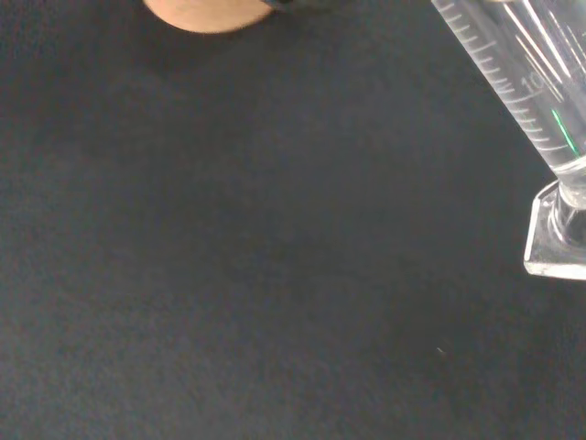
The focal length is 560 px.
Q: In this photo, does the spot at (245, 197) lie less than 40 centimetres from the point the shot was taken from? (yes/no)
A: Yes
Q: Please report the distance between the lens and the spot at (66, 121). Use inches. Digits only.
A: 10.0
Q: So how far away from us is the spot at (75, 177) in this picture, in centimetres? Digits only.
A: 24.7
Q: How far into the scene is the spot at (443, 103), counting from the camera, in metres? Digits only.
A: 0.234
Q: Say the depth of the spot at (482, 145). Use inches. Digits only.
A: 8.9
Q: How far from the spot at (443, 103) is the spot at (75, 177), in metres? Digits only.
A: 0.161
